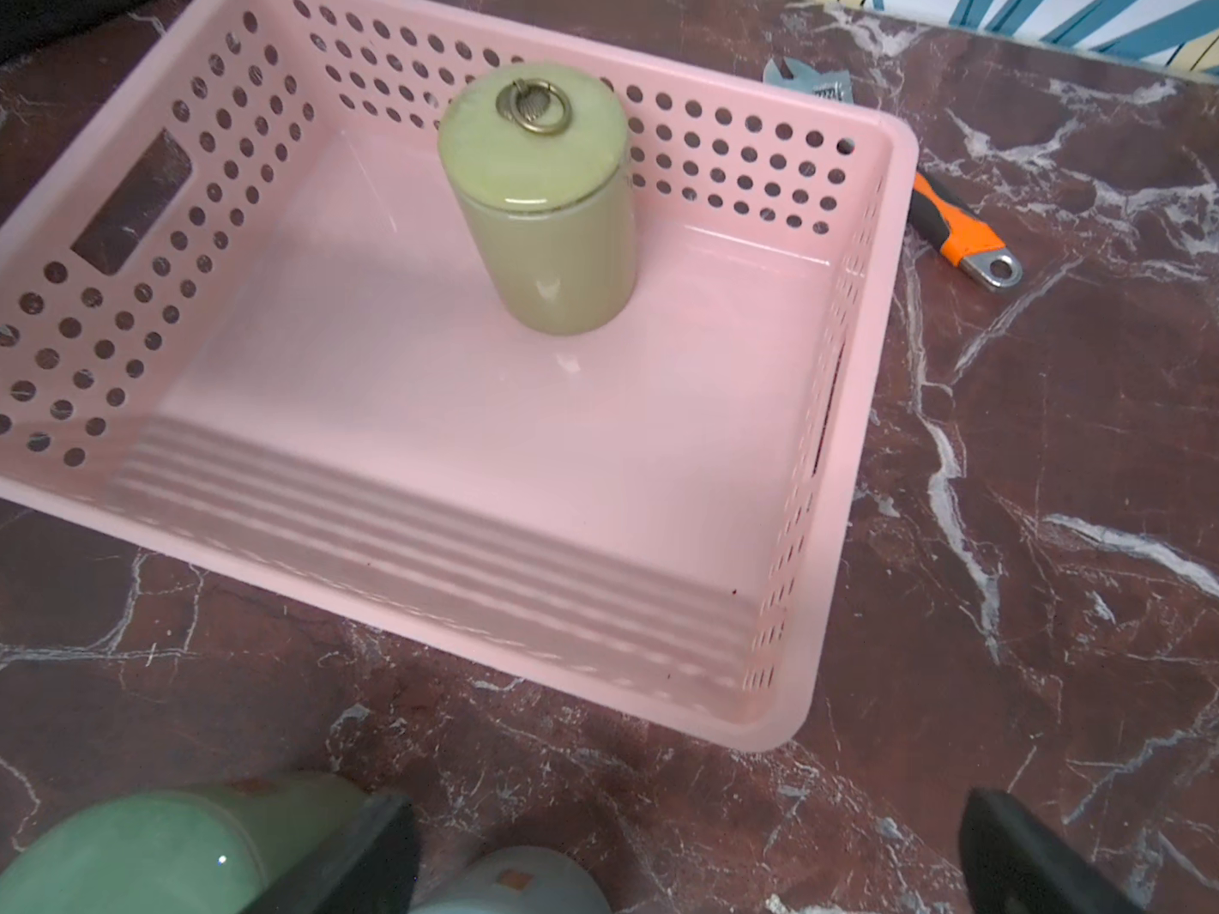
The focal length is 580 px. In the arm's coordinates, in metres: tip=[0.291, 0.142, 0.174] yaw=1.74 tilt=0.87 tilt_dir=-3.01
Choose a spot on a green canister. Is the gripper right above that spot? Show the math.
Green canister: pixel (149, 868)
Spot straight below the gripper: (673, 781)
Error right in the image ~ -0.141 m
Error up in the image ~ -0.018 m
Image right, in the arm's axes = (cos(yaw), sin(yaw)) = (cos(1.74), sin(1.74)) = (-0.168, 0.986)
Image up, in the arm's axes = (-sin(yaw), cos(yaw)) = (-0.986, -0.168)
Move = error right * image right + error up * image up = -0.141 * (-0.168, 0.986) + (-0.018) * (-0.986, -0.168) = (0.041, -0.136) m
Target = tip + move = (0.291, 0.142) + (0.041, -0.136) = (0.332, 0.006) m
Length of the move = sqrt(0.041**2 + (-0.136)**2) = 0.142 m
Lined up (within 0.02 m)? 0.142 >= 0.02, so no
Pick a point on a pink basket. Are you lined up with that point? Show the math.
Pink basket: pixel (224, 360)
Spot straight below the gripper: (673, 781)
Error right in the image ~ -0.237 m
Error up in the image ~ 0.184 m
Image right, in the arm's axes = (cos(yaw), sin(yaw)) = (cos(1.74), sin(1.74)) = (-0.168, 0.986)
Image up, in the arm's axes = (-sin(yaw), cos(yaw)) = (-0.986, -0.168)
Move = error right * image right + error up * image up = -0.237 * (-0.168, 0.986) + 0.184 * (-0.986, -0.168) = (-0.142, -0.265) m
Target = tip + move = (0.291, 0.142) + (-0.142, -0.265) = (0.149, -0.123) m
Length of the move = sqrt((-0.142)**2 + (-0.265)**2) = 0.301 m
Lined up (within 0.02 m)? 0.301 >= 0.02, so no
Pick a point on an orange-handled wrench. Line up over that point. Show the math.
Orange-handled wrench: pixel (968, 243)
Spot straight below the gripper: (673, 781)
Error right in the image ~ 0.161 m
Error up in the image ~ 0.258 m
Image right, in the arm's axes = (cos(yaw), sin(yaw)) = (cos(1.74), sin(1.74)) = (-0.168, 0.986)
Image up, in the arm's axes = (-sin(yaw), cos(yaw)) = (-0.986, -0.168)
Move = error right * image right + error up * image up = 0.161 * (-0.168, 0.986) + 0.258 * (-0.986, -0.168) = (-0.281, 0.115) m
Target = tip + move = (0.291, 0.142) + (-0.281, 0.115) = (0.010, 0.257) m
Length of the move = sqrt((-0.281)**2 + 0.115**2) = 0.304 m
Lined up to begin with (within 0.02 m)? 0.304 >= 0.02, so no
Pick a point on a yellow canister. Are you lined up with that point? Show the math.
Yellow canister: pixel (533, 131)
Spot straight below the gripper: (673, 781)
Error right in the image ~ -0.062 m
Error up in the image ~ 0.223 m
Image right, in the arm's axes = (cos(yaw), sin(yaw)) = (cos(1.74), sin(1.74)) = (-0.168, 0.986)
Image up, in the arm's axes = (-sin(yaw), cos(yaw)) = (-0.986, -0.168)
Move = error right * image right + error up * image up = -0.062 * (-0.168, 0.986) + 0.223 * (-0.986, -0.168) = (-0.209, -0.099) m
Target = tip + move = (0.291, 0.142) + (-0.209, -0.099) = (0.082, 0.043) m
Length of the move = sqrt((-0.209)**2 + (-0.099)**2) = 0.231 m
Lined up (within 0.02 m)? 0.231 >= 0.02, so no
